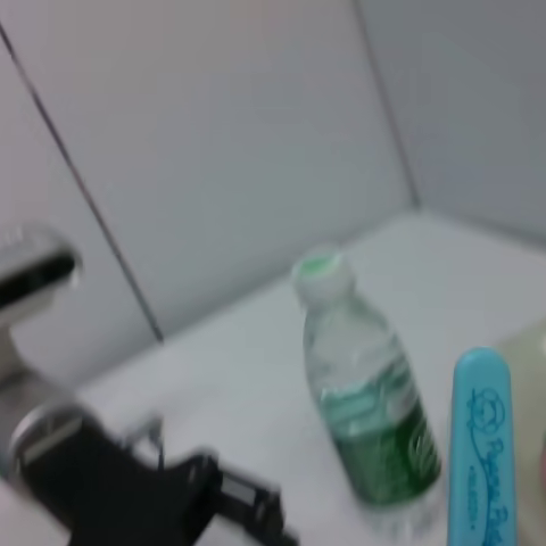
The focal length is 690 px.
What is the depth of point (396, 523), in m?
0.417
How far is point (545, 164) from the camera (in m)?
0.627
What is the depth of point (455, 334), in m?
0.596
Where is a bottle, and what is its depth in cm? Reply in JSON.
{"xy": [371, 421], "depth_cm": 38.6}
